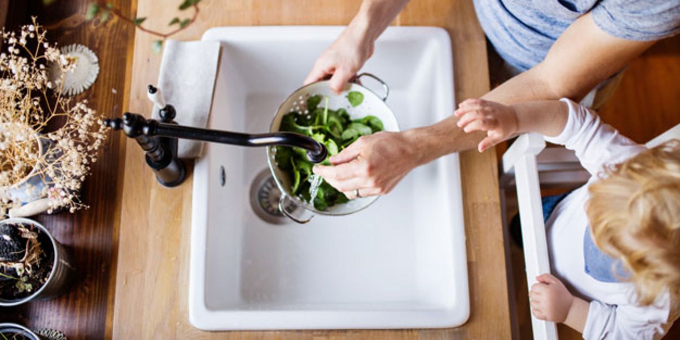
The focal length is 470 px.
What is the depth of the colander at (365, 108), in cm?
95.5
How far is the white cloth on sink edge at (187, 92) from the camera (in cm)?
92.1
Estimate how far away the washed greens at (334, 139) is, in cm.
96.2
